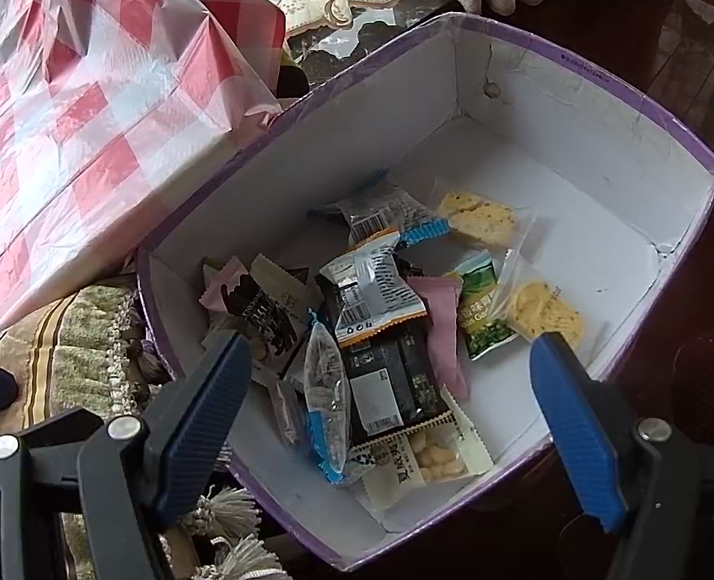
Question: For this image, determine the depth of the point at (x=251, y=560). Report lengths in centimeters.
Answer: 15.7 centimeters

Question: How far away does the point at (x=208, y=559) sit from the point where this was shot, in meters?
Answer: 0.171 meters

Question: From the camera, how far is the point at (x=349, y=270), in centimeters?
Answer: 30.1 centimeters

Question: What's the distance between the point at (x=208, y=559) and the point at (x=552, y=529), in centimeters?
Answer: 64.6 centimeters

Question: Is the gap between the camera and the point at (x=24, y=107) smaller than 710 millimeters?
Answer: yes

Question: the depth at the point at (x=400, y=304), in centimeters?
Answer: 30.0 centimeters

